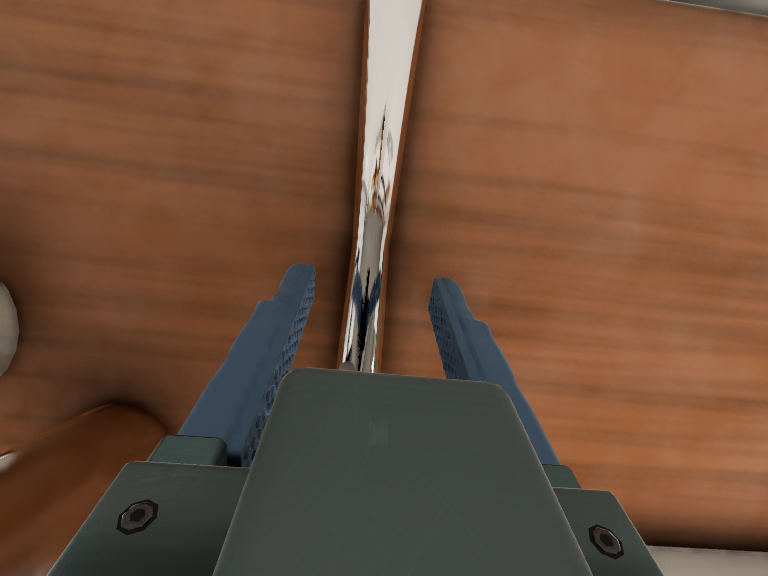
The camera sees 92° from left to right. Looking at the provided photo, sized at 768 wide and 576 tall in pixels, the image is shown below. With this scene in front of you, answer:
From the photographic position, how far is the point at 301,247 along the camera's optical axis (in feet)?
0.615

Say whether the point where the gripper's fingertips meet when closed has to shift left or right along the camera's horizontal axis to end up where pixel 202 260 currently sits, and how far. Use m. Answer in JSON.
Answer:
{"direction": "left", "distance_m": 0.086}

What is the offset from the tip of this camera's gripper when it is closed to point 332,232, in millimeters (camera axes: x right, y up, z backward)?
(-21, 28, -19)

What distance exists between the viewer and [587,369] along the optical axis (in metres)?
0.203

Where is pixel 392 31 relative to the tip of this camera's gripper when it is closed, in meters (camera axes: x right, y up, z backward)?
(0.008, 0.107, 0.014)

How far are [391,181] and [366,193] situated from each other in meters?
0.013

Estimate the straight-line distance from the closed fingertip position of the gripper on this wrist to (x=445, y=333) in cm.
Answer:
4.7

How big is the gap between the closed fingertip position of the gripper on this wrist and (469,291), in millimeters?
56

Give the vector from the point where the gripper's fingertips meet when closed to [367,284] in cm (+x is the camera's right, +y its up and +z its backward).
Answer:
(-0.3, 0.1, 0.0)

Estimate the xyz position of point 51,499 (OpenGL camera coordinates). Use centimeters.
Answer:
(-11.1, -7.1, -12.3)

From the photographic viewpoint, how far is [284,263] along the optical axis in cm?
18.8

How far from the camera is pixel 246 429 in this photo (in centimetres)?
7.9

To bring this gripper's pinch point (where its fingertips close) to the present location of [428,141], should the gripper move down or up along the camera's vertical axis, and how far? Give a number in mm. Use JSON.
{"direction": "up", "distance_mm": 74}

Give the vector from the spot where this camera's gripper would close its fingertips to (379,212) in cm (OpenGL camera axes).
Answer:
(0.3, 3.4, 0.3)

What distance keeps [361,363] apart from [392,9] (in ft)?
0.501

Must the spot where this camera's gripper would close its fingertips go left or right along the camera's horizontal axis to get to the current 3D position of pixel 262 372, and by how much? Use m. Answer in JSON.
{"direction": "left", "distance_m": 0.027}

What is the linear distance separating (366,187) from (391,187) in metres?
0.011

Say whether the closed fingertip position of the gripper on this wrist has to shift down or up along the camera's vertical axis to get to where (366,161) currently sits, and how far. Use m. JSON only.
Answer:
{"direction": "up", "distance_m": 0.056}

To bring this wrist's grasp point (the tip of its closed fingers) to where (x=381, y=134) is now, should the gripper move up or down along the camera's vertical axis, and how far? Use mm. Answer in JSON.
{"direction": "up", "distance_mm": 67}

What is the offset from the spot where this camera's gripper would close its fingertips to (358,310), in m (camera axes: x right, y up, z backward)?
(-0.007, -0.011, -0.002)
